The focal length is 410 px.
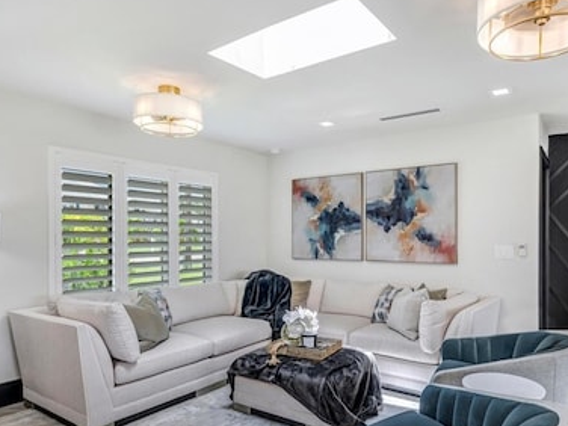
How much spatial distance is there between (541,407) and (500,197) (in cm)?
300

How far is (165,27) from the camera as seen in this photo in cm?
238

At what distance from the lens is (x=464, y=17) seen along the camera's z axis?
6.99 feet

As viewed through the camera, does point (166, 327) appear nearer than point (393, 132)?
Yes

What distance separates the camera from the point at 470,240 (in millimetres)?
4144

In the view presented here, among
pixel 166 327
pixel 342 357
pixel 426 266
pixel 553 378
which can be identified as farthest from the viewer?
pixel 426 266

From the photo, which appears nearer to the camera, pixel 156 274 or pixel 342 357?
pixel 342 357

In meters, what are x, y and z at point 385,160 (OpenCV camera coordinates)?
(1.23, -0.62, 4.79)

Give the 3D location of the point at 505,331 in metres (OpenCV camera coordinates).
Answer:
(2.23, 1.19, 3.87)

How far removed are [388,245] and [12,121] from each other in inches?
150

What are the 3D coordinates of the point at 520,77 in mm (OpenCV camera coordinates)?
(1768, -1004, 2919)

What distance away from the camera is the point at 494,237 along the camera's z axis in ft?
13.1

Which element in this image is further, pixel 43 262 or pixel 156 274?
pixel 156 274

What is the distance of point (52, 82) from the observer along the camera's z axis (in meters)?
3.33

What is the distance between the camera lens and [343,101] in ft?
11.8

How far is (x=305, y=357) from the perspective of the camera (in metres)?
3.10

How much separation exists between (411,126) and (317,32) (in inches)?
80.2

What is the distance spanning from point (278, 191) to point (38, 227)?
297 cm

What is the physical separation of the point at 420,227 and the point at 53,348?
3.57m

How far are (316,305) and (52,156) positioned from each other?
3072 millimetres

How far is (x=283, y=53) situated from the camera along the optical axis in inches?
117

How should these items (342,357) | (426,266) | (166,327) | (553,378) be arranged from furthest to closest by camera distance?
(426,266)
(166,327)
(342,357)
(553,378)

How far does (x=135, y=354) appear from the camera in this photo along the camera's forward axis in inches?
120
